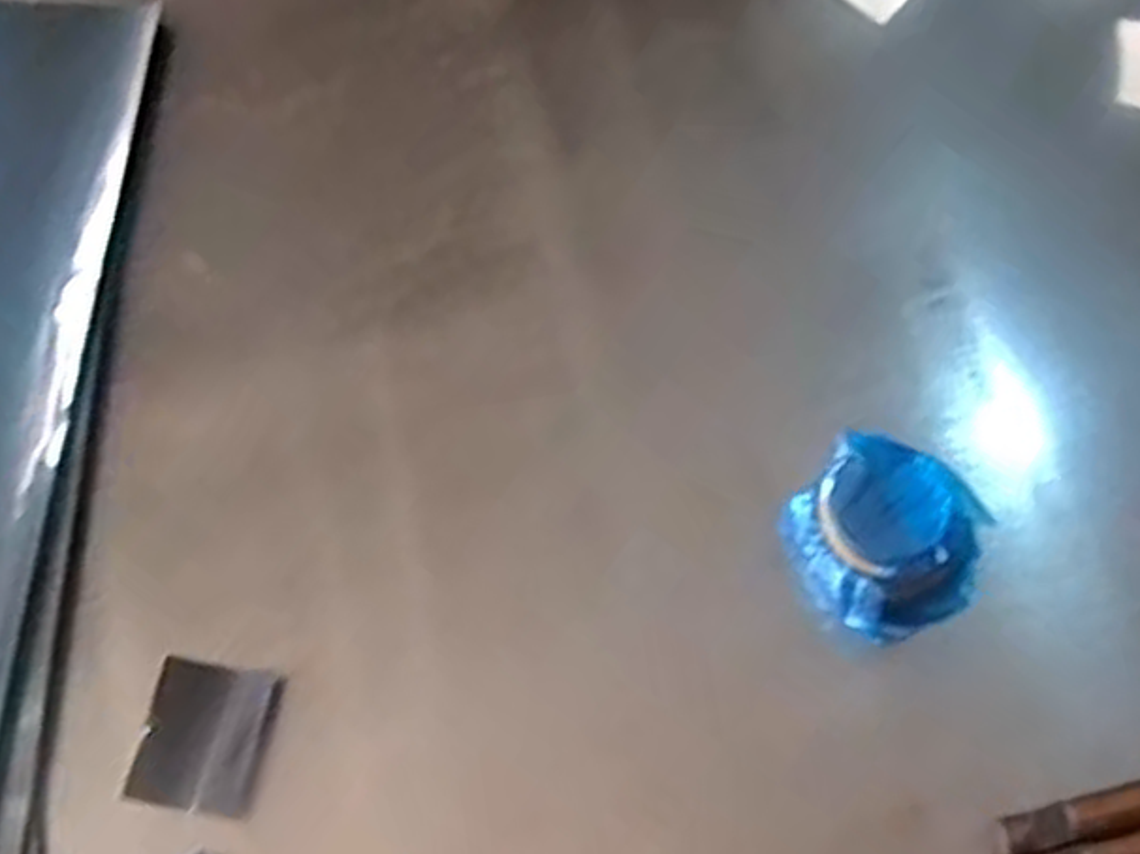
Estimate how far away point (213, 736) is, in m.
0.499
